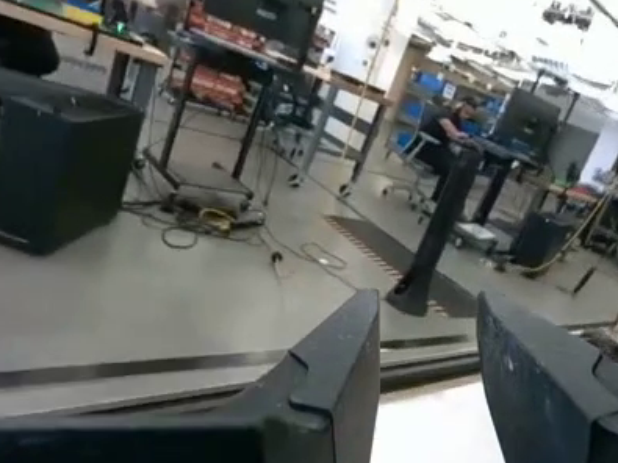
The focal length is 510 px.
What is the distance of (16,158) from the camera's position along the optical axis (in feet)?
6.923

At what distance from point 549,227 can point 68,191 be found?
3718 millimetres

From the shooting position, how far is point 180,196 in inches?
127.03

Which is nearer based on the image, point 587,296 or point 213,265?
point 213,265

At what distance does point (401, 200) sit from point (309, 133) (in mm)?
1201

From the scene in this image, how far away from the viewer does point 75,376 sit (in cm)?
163.1

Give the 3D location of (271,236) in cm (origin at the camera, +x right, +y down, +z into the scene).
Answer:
(-22.4, 3.3, 326.3)

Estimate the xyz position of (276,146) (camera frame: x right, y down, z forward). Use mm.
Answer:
(-288, -790, 4779)

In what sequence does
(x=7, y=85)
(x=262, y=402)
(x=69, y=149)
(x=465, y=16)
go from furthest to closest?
(x=465, y=16) → (x=7, y=85) → (x=69, y=149) → (x=262, y=402)

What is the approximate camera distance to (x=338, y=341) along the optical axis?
0.261 ft

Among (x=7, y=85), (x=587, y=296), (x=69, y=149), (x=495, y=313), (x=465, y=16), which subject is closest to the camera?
(x=495, y=313)

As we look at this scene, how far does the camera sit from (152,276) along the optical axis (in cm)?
235.9

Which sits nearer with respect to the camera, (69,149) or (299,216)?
(69,149)

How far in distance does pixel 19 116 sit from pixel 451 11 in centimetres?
423.2

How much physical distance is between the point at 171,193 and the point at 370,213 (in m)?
1.865

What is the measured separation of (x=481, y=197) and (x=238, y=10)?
2698 mm

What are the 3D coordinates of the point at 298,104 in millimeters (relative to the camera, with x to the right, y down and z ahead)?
(-86, -1145, 4594)

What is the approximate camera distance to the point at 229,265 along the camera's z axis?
2716 mm

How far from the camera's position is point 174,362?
183.8 cm

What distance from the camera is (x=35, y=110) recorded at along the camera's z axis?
204.1cm

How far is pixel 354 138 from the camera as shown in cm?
506.9

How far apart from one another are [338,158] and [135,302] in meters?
3.412

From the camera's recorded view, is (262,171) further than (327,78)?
Yes
